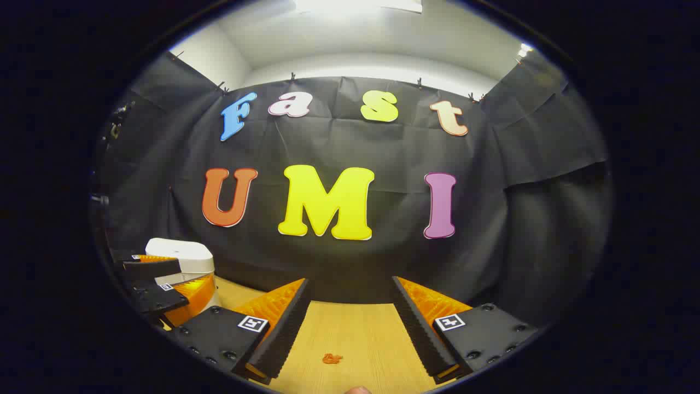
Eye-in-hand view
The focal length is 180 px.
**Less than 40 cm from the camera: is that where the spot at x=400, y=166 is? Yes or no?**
No.

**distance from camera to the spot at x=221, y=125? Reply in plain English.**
Around 57.5 cm.

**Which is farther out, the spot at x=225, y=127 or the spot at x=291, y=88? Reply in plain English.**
Probably the spot at x=291, y=88.

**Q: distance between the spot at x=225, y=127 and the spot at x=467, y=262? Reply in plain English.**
Approximately 138.5 cm.

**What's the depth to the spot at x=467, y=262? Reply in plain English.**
It's roughly 67.9 cm from the lens.

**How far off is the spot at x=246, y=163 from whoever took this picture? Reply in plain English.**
It's about 64.6 cm away.

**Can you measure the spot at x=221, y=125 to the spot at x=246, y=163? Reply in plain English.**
Looks like 27.8 cm.

